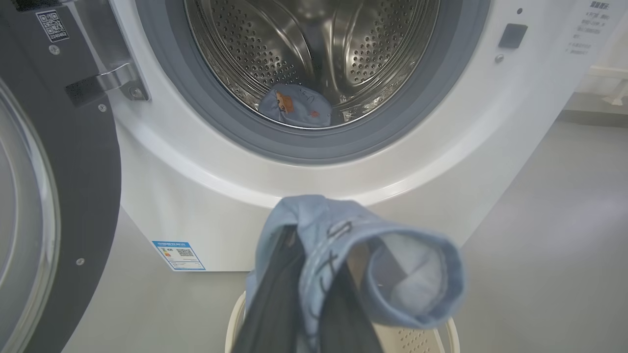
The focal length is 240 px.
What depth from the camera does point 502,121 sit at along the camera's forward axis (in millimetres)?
277

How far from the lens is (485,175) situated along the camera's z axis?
0.331 m

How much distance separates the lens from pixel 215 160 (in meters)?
0.323

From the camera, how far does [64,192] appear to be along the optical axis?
0.595 feet

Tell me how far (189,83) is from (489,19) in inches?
12.23

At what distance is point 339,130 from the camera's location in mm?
337

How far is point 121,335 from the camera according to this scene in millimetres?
421

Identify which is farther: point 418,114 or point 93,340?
point 93,340

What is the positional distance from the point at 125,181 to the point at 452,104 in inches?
16.87

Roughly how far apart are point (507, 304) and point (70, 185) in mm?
693

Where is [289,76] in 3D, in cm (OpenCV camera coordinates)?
(-5.8, -23.5, 59.4)

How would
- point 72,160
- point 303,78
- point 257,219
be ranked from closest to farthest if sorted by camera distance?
point 72,160
point 257,219
point 303,78

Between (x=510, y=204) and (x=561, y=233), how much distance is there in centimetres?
12.8

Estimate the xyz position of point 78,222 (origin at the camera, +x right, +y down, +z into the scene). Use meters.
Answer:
(-0.199, 0.044, 0.196)

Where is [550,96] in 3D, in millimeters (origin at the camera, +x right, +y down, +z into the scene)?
(266, -84, 256)

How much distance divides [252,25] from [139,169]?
40.1 cm

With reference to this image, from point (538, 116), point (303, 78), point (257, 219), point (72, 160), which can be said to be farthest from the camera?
point (303, 78)

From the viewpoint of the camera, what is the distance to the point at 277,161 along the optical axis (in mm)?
331

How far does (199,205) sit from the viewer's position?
35.3 centimetres

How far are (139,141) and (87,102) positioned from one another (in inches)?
3.44

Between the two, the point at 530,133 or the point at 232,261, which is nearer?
the point at 530,133

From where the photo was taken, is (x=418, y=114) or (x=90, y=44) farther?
(x=418, y=114)

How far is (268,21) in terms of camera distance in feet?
1.714
